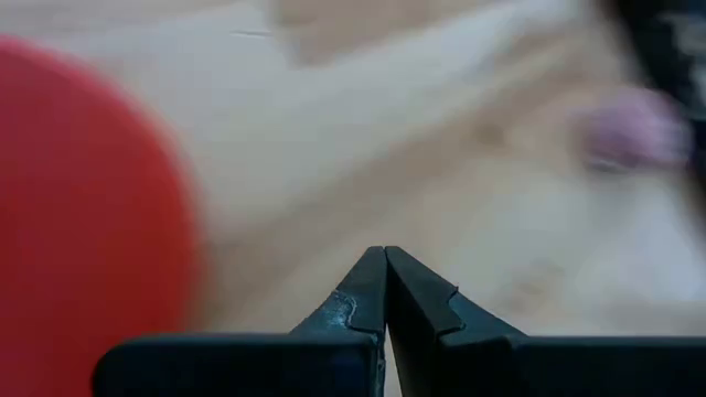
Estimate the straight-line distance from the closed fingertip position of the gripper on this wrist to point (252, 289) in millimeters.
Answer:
77

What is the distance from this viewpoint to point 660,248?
1.018 ft

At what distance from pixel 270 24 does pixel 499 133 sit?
0.16 meters

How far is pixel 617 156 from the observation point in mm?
267

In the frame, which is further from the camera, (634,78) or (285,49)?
(634,78)

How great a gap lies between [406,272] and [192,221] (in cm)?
10.7

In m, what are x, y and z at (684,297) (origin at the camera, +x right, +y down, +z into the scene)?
(0.291, 0.085, 0.313)

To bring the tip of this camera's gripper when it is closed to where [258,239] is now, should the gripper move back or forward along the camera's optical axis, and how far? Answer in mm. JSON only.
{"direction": "forward", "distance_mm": 55}

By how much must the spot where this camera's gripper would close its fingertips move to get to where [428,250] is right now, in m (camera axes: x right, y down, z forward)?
(0.032, 0.009, 0.094)

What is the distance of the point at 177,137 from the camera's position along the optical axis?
15.7 centimetres

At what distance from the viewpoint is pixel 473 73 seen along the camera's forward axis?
24.7 centimetres

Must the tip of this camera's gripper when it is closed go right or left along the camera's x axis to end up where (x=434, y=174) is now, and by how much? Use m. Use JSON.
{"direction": "right", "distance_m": 0.037}

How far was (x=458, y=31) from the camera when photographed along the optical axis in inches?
9.79

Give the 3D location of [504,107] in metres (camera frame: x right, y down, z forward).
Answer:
(0.107, -0.067, 0.255)

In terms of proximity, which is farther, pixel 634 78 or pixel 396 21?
pixel 634 78

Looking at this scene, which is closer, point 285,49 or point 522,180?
point 285,49

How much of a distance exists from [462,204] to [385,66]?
0.10 m

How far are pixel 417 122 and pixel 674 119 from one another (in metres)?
0.30

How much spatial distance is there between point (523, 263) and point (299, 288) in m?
0.15

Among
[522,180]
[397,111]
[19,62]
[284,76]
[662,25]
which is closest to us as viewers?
[19,62]

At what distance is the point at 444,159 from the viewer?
221 mm

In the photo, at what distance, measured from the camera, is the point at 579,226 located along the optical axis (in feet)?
0.88

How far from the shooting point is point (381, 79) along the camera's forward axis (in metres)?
0.21

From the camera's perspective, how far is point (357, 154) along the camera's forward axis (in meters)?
0.20

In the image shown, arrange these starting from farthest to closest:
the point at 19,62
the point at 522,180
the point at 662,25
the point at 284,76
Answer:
the point at 662,25, the point at 522,180, the point at 284,76, the point at 19,62

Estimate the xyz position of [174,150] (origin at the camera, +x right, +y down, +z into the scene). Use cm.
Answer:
(-7.9, -2.2, 15.5)

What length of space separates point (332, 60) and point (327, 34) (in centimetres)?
1.5
